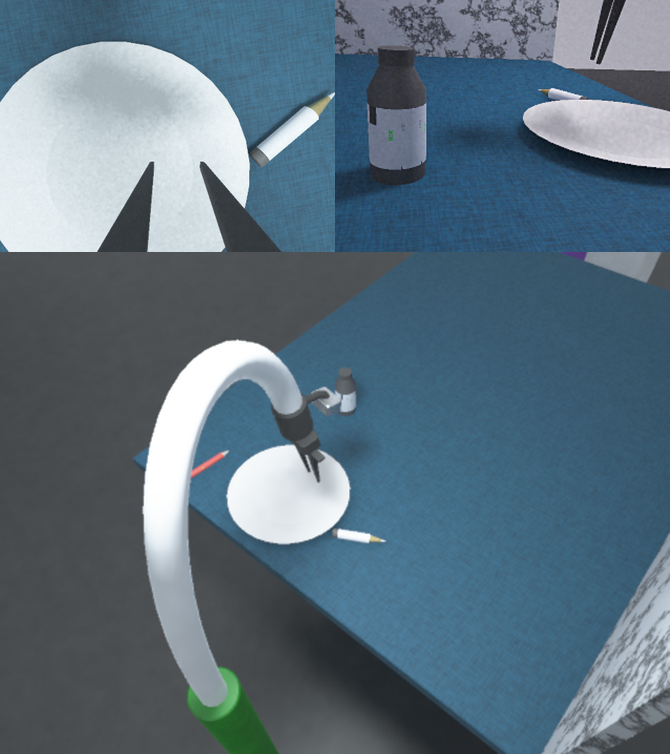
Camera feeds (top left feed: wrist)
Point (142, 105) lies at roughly 0.24 m from the camera.
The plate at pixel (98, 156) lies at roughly 0.24 m from the camera.
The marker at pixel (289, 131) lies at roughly 0.23 m from the camera.
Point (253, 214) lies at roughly 0.26 m from the camera.
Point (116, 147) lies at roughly 0.24 m from the camera.
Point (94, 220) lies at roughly 0.25 m from the camera.
